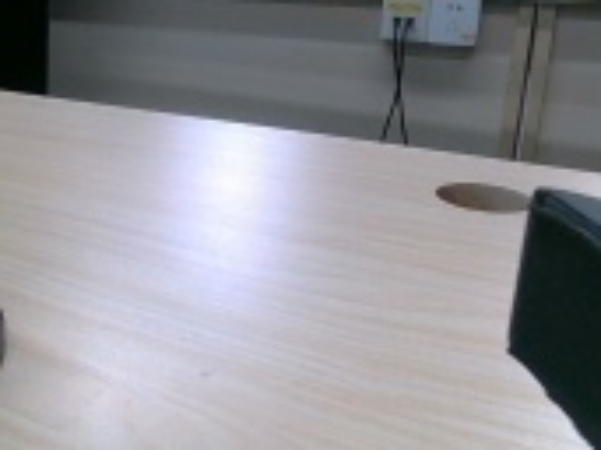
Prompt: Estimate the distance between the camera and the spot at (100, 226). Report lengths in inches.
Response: 14.3 inches.

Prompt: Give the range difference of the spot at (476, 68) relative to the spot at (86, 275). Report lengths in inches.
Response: 45.7 inches.

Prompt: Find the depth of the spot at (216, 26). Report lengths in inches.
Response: 64.1 inches.

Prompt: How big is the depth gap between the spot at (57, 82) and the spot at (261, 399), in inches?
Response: 61.4 inches.

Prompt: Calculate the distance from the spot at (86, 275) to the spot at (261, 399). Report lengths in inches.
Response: 4.3 inches.

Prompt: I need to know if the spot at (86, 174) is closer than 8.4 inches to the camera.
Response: No.

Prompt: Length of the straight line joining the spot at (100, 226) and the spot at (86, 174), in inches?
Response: 3.5 inches.

